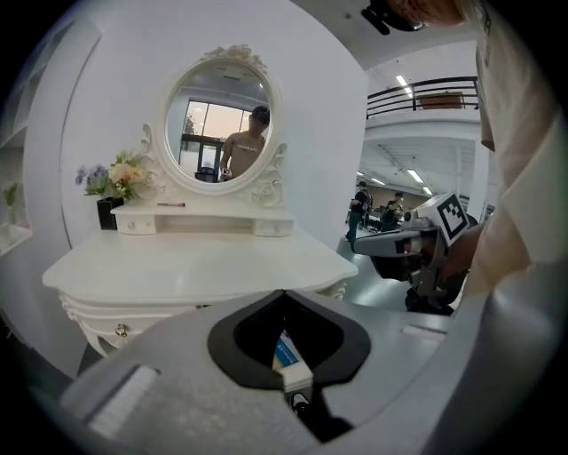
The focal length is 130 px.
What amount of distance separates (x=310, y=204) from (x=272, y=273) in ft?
1.80

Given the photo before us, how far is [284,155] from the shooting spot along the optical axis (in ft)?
2.00

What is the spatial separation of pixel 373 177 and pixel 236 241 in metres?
5.82

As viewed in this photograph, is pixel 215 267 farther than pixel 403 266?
Yes

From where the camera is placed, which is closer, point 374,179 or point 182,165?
point 182,165

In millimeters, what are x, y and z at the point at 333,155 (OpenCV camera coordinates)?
(312, -436, 757)

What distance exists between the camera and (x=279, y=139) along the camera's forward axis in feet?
1.85

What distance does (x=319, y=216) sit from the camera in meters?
0.87

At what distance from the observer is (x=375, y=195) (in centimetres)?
515.1

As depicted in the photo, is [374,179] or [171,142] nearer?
[171,142]

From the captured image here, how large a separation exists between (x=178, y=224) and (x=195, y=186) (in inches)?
7.14

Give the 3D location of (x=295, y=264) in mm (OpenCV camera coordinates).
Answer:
(41, 130, 431)

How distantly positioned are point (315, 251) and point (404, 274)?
0.37m

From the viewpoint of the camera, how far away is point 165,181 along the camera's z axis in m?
0.43

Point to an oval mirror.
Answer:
(219, 120)

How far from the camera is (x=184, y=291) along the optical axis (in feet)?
0.78

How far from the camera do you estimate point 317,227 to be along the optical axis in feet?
2.93

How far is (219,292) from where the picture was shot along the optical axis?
26.4 cm
